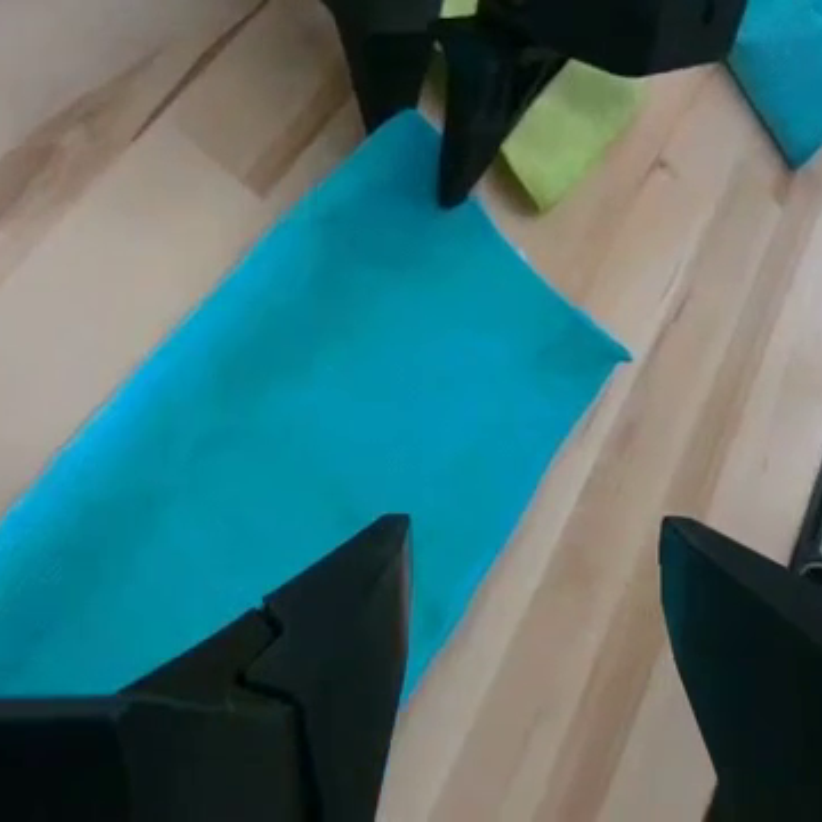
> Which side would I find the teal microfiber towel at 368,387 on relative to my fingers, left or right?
left
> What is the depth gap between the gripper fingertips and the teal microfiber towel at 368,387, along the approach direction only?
169 millimeters
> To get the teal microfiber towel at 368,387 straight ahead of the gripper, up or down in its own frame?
down
